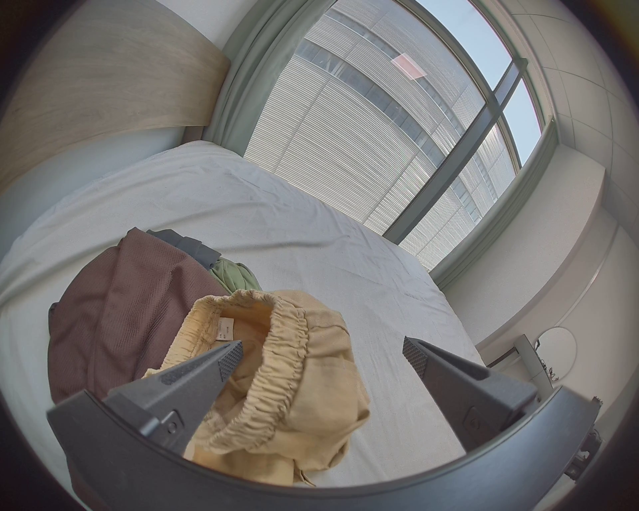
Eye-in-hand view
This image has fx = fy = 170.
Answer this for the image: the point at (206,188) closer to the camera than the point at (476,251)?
yes
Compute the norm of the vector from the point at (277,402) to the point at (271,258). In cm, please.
~35.4 cm
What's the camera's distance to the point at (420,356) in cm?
~7.3 cm
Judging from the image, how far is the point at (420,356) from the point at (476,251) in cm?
~218.6 cm
